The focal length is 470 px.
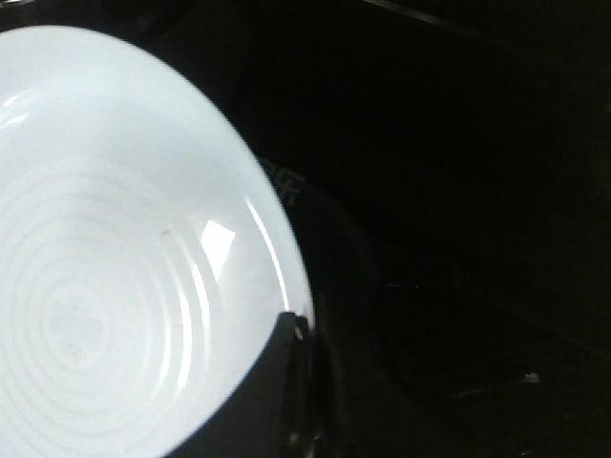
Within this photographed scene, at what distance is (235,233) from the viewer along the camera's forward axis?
13.4 cm

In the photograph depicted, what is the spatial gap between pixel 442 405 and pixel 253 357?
9.6cm

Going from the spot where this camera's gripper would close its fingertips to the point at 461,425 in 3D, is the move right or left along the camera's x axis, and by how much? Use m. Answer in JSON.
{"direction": "right", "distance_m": 0.059}

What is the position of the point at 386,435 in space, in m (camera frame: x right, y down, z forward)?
(0.011, 0.030, 0.065)

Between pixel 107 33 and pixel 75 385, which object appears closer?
pixel 75 385

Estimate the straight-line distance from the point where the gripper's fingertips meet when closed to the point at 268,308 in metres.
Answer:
0.019

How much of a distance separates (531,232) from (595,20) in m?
0.090

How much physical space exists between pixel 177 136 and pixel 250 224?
0.034 m

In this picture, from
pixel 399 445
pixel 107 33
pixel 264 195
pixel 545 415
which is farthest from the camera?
pixel 107 33

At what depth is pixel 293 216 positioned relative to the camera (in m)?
0.206

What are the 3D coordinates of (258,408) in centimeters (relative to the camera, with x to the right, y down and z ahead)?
(-0.7, 3.0, 7.3)

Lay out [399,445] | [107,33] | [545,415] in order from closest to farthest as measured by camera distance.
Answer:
1. [399,445]
2. [545,415]
3. [107,33]

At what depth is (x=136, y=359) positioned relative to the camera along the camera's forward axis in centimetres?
14.2

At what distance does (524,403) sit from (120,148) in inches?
6.77

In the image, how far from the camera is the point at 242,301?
0.438 ft

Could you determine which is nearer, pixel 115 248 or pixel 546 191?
pixel 115 248

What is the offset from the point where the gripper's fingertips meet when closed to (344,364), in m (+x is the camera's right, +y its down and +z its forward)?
(0.005, -0.005, -0.031)

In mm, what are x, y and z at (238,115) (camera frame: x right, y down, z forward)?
(-30, -47, 216)

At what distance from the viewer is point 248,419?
71 millimetres

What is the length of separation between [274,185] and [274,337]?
11.8 cm

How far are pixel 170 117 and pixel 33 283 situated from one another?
0.224 feet

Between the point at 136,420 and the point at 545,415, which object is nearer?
the point at 136,420

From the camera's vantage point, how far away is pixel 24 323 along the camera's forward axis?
0.149 m

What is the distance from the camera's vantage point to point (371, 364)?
0.087 meters

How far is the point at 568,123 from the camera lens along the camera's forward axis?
0.189 meters

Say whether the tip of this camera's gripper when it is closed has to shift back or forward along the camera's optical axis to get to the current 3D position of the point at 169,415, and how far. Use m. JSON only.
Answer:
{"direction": "forward", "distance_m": 0.023}

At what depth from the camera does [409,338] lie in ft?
0.634
